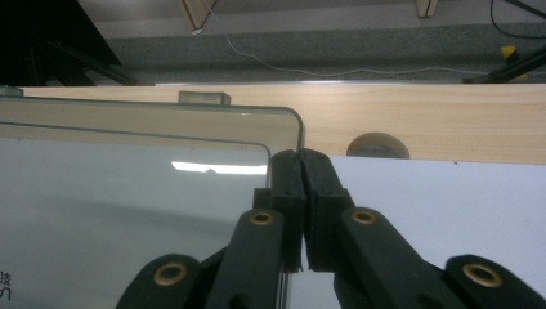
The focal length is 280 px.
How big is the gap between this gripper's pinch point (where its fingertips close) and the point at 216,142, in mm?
89

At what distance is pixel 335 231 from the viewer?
0.074m

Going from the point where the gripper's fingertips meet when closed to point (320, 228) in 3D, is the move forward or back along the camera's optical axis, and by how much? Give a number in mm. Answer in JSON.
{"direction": "back", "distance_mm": 35}

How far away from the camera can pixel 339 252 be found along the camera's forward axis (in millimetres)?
73

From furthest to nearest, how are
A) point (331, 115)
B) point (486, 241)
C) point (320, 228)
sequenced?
1. point (331, 115)
2. point (486, 241)
3. point (320, 228)

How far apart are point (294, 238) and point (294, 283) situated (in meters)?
0.105

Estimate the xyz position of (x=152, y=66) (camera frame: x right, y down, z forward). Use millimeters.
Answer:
(-624, -458, 1450)

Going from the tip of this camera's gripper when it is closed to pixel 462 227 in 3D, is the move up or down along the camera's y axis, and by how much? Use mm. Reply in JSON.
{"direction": "down", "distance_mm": 38}

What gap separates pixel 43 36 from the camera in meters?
1.080

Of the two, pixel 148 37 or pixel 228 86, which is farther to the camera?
pixel 148 37

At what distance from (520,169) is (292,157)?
17.4cm

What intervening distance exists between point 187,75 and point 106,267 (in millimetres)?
1321

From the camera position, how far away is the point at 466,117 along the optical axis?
236mm

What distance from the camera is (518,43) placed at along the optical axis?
44.09 inches

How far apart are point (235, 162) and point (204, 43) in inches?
57.90

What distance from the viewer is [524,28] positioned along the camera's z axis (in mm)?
1155

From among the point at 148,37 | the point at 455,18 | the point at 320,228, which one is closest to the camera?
the point at 320,228

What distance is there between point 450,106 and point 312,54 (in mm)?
1134

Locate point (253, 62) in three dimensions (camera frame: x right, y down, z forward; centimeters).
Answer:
(-9.4, -43.8, 133.3)

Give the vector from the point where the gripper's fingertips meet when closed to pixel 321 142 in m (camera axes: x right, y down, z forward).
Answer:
(0.034, -0.017, 0.135)

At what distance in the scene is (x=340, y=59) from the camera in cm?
125.2

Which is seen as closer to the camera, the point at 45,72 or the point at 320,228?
the point at 320,228

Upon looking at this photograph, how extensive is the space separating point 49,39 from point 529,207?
1.473 meters

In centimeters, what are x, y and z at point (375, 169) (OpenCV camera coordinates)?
(7.3, 1.1, 20.0)

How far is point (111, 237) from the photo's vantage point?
0.169 m

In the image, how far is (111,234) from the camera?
0.558ft
